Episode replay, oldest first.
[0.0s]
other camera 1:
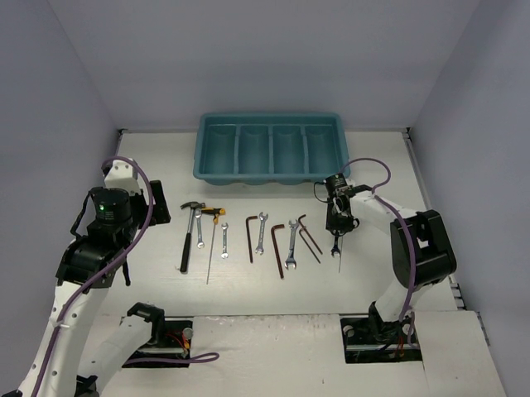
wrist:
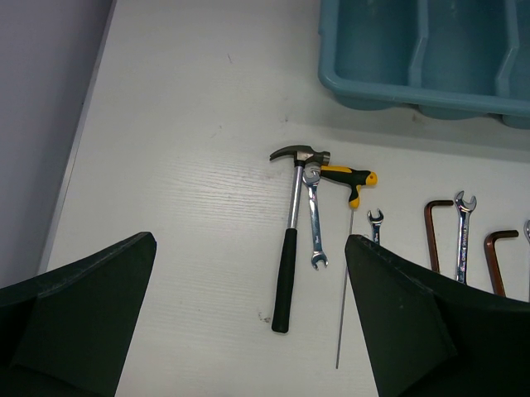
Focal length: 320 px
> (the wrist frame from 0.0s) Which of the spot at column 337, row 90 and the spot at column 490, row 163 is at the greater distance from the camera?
The spot at column 490, row 163.
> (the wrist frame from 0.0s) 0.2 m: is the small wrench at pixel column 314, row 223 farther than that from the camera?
Yes.
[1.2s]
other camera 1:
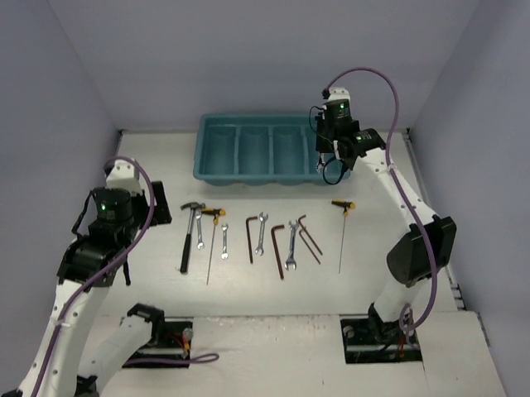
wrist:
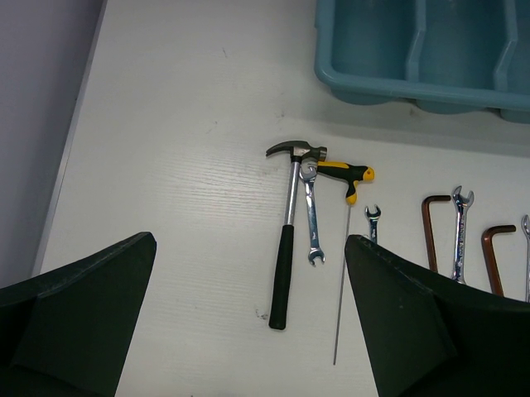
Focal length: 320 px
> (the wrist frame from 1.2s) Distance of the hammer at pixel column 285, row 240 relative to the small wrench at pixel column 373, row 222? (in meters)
Roughly 0.120 m.
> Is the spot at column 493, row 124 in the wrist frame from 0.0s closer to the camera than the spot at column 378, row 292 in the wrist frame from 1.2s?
No.
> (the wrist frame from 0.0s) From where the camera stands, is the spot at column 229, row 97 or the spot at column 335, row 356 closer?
The spot at column 335, row 356.
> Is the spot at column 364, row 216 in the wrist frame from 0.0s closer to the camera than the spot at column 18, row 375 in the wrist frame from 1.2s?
No.
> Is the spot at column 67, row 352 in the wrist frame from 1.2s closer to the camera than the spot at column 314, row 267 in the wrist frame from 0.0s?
Yes.
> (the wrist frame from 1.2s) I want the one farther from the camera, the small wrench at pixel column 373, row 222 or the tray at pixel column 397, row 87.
The small wrench.
